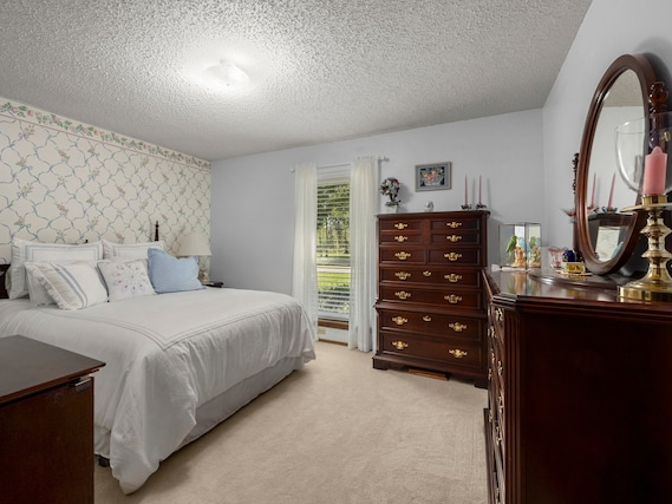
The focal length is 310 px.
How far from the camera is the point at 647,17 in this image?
110 centimetres

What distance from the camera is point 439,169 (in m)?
3.32

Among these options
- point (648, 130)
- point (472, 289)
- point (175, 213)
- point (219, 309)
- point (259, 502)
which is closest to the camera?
point (648, 130)

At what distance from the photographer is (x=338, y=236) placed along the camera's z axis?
12.8ft

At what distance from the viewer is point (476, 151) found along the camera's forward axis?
10.4 ft

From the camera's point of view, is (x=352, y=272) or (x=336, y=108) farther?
(x=352, y=272)

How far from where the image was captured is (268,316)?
8.09 ft

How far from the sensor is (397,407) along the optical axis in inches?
91.2

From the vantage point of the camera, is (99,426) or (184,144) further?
(184,144)

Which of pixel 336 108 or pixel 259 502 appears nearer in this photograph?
pixel 259 502

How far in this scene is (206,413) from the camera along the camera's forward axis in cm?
196

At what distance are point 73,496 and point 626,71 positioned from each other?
2305 millimetres

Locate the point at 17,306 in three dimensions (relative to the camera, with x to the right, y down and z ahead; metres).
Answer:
(-2.39, 0.41, 2.31)

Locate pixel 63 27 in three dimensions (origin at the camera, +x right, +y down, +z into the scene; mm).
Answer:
(-1586, -1303, 1796)

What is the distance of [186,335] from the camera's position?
70.6 inches

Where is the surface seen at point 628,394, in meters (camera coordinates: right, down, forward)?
(0.65, 0.32, 0.71)

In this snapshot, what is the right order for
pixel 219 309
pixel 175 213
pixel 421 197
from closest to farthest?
pixel 219 309
pixel 421 197
pixel 175 213

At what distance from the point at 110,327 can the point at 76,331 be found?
0.22 meters

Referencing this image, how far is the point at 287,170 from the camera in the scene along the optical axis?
416 cm

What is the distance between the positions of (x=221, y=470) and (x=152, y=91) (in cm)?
278

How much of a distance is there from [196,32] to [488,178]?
8.98ft

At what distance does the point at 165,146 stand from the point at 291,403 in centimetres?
351

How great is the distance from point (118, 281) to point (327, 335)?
2332mm
